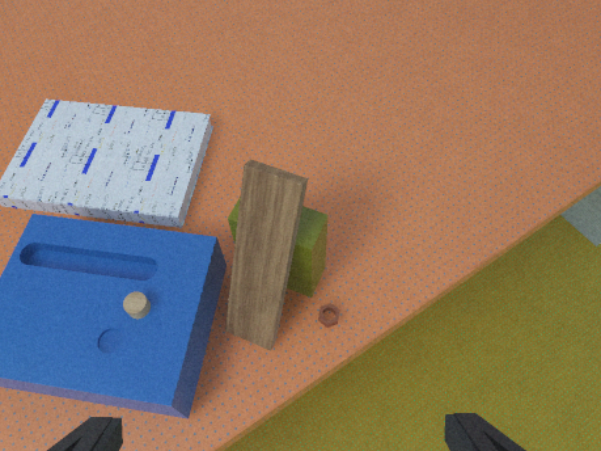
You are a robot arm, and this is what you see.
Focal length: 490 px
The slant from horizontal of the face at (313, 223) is 1 degree.
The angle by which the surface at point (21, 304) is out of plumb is 90 degrees.
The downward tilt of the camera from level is 61 degrees.
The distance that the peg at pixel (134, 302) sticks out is 1.3 centimetres.
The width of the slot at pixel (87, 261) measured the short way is 2.3 centimetres.
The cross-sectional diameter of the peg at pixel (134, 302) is 2.0 centimetres.
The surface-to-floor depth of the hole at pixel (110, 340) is 0.4 centimetres.
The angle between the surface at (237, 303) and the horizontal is 63 degrees.
